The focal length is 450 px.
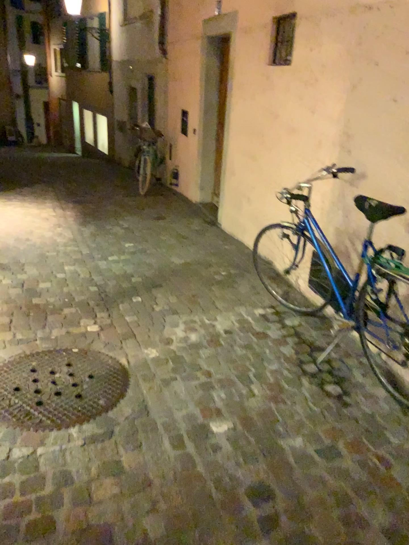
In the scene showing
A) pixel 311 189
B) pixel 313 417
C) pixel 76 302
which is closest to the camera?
pixel 313 417

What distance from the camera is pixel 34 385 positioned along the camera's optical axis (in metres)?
2.22

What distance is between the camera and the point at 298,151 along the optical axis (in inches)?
138

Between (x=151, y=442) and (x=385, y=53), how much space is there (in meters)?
2.26

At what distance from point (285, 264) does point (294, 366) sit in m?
1.12

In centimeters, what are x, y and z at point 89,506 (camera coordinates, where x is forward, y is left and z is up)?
(153, 38, -81)

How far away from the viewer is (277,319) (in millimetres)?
3047

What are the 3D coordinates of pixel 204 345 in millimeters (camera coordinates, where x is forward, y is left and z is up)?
(2691, -5, -465)

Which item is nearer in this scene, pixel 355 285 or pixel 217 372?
pixel 217 372

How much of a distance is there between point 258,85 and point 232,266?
1.74 m

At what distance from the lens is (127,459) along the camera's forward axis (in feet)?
5.75

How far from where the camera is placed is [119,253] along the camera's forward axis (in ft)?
14.0

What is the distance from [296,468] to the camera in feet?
5.76

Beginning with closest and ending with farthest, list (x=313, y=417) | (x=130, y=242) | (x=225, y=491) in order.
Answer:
(x=225, y=491), (x=313, y=417), (x=130, y=242)

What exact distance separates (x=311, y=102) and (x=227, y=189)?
1.79m

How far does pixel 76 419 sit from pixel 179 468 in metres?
0.54

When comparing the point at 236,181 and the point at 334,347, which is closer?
the point at 334,347

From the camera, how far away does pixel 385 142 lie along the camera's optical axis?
245cm

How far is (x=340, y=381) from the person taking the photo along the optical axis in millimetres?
2350

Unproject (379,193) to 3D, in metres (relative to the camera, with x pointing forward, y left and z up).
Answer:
(2.51, -0.97, 0.40)

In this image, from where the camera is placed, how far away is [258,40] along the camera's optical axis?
4.14 m

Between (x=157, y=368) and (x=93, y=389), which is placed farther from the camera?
(x=157, y=368)

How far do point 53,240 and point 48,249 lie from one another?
0.27 metres
